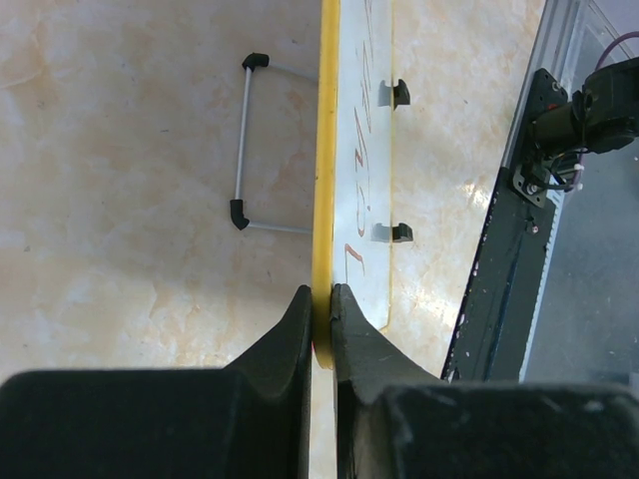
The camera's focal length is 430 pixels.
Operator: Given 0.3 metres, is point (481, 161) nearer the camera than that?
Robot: Nope
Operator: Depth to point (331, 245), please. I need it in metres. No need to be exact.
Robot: 0.14 metres
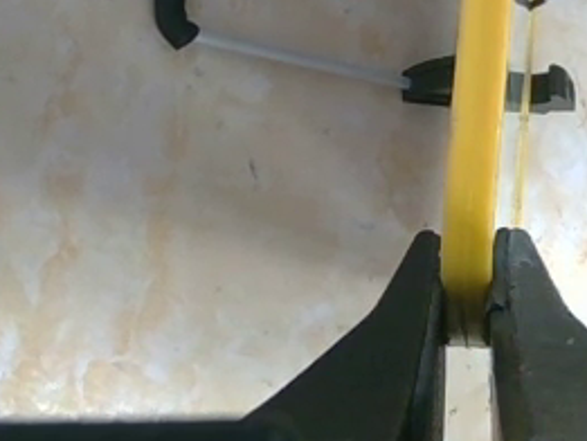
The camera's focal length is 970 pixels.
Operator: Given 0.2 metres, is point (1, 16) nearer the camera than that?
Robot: Nope
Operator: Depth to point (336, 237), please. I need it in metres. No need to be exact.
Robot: 0.37 metres
